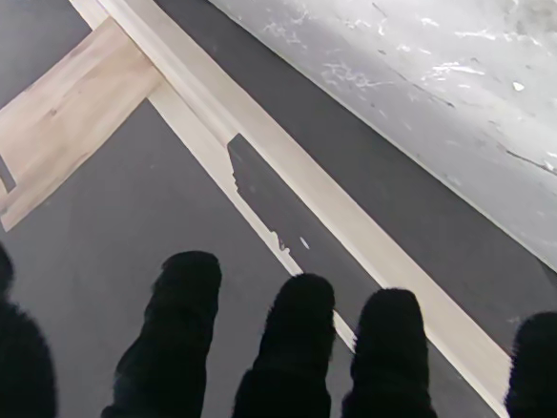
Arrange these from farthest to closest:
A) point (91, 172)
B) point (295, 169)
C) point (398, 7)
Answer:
point (91, 172)
point (295, 169)
point (398, 7)

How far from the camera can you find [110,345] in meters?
0.545

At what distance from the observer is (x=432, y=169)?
17.25 inches

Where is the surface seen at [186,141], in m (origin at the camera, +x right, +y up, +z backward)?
(-0.114, 0.082, -0.631)

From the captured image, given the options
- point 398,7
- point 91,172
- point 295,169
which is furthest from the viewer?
point 91,172

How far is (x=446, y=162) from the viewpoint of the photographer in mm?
406

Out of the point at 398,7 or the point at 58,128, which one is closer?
the point at 398,7

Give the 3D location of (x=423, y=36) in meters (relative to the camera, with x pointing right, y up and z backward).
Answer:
(0.077, 0.093, -0.308)

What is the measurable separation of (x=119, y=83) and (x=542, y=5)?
1.922 feet

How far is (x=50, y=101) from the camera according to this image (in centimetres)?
72.4

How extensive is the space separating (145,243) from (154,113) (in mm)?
183

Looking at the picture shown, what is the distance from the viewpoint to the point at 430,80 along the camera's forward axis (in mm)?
338

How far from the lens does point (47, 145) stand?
2.260 ft

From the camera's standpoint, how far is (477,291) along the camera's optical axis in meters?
0.443

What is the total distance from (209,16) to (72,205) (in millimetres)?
281

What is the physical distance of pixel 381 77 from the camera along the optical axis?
38.6 cm

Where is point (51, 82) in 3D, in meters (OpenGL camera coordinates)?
(-0.335, 0.188, -0.739)

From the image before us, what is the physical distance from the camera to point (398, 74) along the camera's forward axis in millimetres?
364

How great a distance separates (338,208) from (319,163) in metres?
0.048

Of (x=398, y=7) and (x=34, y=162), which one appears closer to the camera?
(x=398, y=7)

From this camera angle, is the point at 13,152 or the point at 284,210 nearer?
the point at 284,210

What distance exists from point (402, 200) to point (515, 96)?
7.23 inches

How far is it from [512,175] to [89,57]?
0.611m
